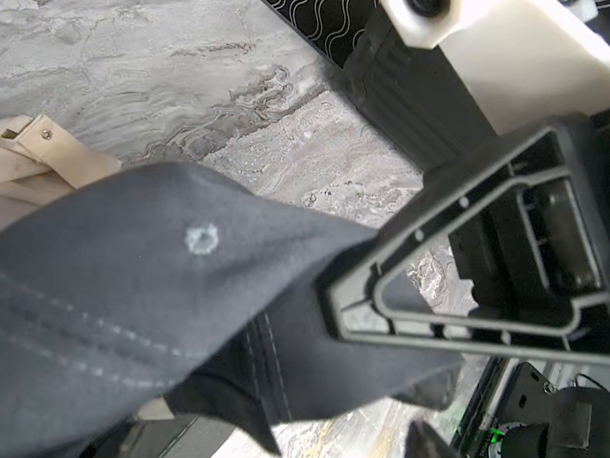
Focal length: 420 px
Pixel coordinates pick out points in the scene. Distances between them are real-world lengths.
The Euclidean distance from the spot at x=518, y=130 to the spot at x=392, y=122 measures 44.1 cm.
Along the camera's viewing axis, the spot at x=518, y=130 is 13.1 cm out.
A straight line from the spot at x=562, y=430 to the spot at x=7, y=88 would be 61.9 cm long.
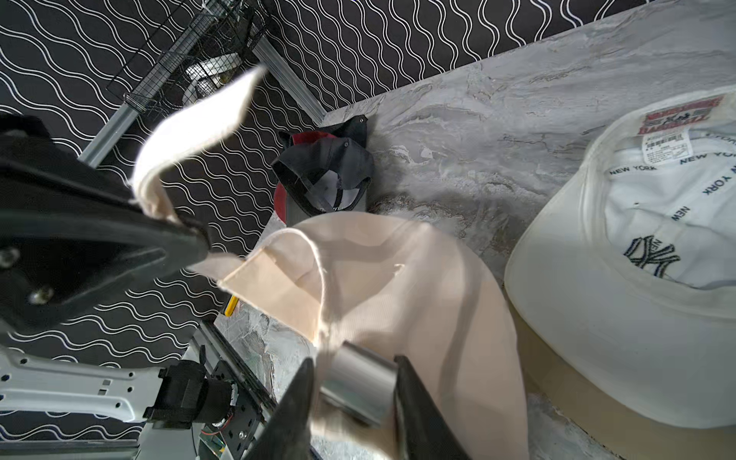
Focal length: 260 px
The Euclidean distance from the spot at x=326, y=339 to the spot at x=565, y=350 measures 26.8 cm.
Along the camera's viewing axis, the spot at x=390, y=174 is 53.8 cm out.
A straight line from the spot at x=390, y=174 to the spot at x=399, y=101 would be 22.8 cm long.
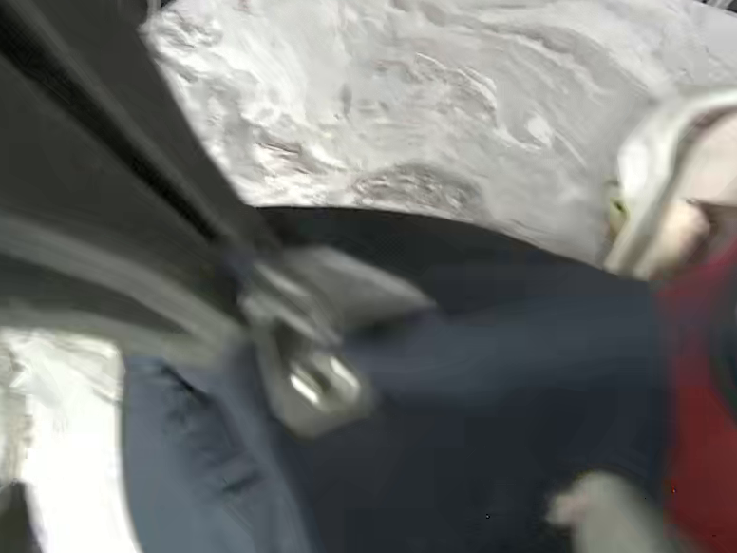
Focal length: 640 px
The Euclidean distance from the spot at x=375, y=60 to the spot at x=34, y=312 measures 59.4 cm.
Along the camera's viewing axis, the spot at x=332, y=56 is 65.1 cm out.
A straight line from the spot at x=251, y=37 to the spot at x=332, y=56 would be 10.6 cm long.
